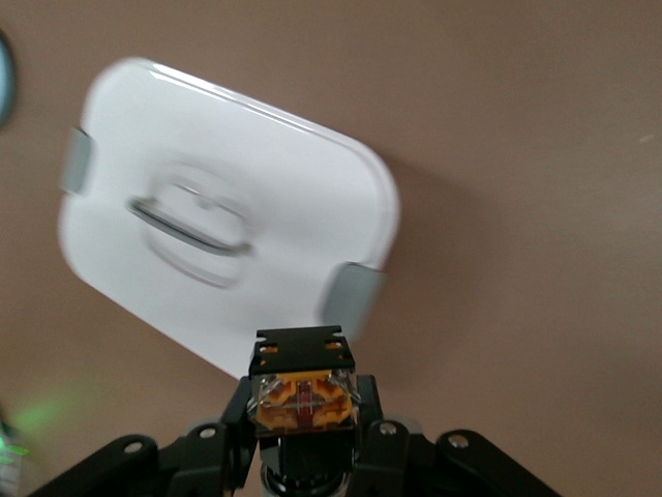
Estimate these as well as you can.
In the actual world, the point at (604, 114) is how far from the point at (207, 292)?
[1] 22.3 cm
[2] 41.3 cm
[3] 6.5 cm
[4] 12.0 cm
[2]
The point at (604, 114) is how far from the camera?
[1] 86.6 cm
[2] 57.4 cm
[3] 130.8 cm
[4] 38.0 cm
[4]
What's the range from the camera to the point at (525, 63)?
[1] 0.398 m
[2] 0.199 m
[1]
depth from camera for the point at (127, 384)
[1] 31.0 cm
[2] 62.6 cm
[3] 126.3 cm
[2]
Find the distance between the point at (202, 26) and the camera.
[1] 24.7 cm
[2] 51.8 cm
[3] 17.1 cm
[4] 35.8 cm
[2]
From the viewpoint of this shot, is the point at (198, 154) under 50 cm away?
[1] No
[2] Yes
[2]
